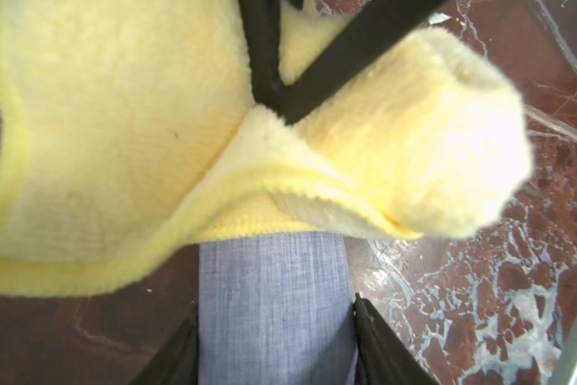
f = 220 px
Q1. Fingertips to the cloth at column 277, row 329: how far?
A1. around 0.024 m

